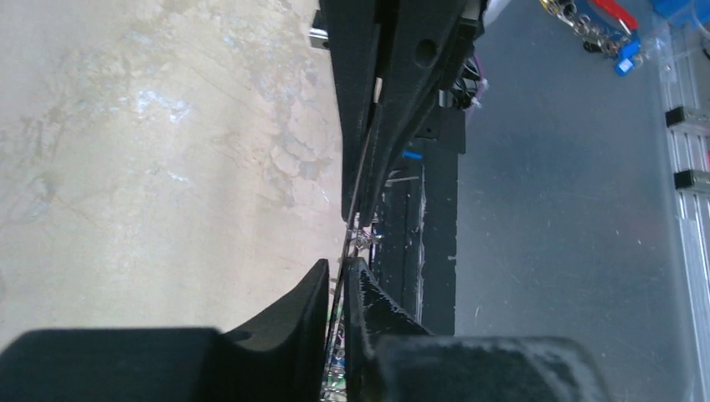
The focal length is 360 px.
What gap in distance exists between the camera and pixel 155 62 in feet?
1.414

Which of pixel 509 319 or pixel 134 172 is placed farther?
pixel 509 319

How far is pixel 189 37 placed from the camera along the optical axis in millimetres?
448

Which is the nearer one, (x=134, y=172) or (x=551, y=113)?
(x=134, y=172)

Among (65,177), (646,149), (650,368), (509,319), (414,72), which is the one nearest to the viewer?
(414,72)

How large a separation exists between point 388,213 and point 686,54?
669 millimetres

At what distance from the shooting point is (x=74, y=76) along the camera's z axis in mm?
405

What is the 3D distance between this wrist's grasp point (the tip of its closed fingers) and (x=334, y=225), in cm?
29.7

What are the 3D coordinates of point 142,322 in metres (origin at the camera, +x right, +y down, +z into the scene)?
(-0.225, 0.125, 0.371)

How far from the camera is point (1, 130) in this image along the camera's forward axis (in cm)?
37.6

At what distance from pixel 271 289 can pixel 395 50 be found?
1.117 feet

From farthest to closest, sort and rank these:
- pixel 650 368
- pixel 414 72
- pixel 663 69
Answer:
pixel 663 69 > pixel 650 368 > pixel 414 72

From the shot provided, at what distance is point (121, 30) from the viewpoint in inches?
16.90

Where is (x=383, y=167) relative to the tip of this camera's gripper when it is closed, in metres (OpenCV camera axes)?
(0.017, -0.039, 0.002)

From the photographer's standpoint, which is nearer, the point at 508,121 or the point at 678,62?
the point at 508,121

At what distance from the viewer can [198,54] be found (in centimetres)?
44.6

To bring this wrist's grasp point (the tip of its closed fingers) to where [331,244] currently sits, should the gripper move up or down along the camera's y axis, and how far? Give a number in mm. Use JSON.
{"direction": "down", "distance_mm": 26}

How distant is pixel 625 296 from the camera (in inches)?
20.59

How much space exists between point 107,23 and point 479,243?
53.5 cm

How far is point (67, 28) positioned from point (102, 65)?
0.193ft

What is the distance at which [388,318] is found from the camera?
3.31 inches

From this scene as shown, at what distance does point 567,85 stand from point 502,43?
0.127 metres

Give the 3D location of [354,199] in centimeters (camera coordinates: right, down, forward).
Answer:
(-0.2, -0.1, 15.7)

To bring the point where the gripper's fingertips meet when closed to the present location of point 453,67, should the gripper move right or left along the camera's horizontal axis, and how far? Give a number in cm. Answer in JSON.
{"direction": "right", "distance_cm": 5.1}

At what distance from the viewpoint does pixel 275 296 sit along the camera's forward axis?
40.9 cm

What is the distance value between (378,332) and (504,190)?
47.8 centimetres

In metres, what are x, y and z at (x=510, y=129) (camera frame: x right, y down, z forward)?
(0.223, -0.108, 0.532)
